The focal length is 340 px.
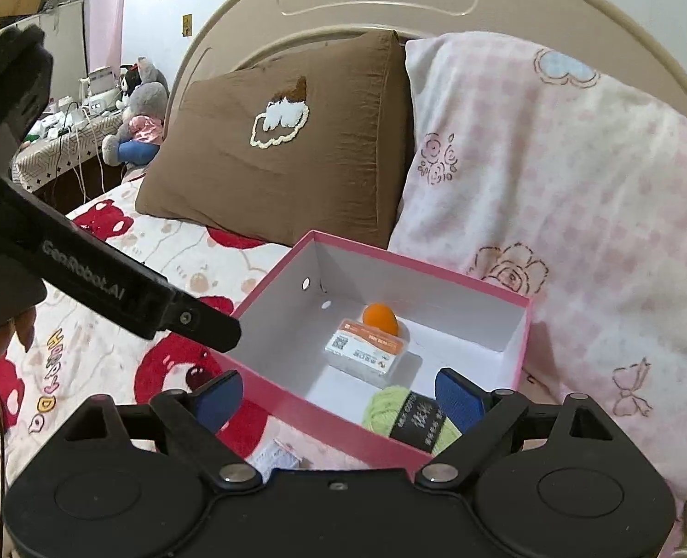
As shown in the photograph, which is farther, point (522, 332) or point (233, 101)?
point (233, 101)

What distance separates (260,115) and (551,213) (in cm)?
48.4

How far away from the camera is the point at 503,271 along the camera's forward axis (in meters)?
0.380

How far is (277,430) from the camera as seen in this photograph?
357 millimetres

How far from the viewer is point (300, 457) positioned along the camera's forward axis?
13.12 inches

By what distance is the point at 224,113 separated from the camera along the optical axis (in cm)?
61.6

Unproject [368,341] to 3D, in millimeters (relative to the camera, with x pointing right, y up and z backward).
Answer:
(30, -73, -398)

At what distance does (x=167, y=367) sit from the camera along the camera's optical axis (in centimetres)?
41.4

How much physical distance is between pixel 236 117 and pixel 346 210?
1.044 ft

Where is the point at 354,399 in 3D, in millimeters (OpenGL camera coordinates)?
(12, -139, -380)

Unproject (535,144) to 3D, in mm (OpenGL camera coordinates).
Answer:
(207, 148, -310)

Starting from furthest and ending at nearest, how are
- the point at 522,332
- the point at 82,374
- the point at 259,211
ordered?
the point at 259,211, the point at 82,374, the point at 522,332

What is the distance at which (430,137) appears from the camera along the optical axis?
39.9cm

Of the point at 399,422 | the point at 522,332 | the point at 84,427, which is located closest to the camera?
the point at 84,427

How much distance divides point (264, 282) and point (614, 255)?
38.9 cm

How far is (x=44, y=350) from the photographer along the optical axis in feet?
1.362

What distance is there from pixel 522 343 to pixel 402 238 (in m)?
0.231

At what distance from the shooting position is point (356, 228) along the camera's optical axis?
1.645ft

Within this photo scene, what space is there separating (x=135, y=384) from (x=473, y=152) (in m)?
0.517

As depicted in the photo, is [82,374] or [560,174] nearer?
[560,174]

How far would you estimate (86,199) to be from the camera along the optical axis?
105.2 centimetres

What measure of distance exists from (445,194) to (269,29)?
20.20 inches
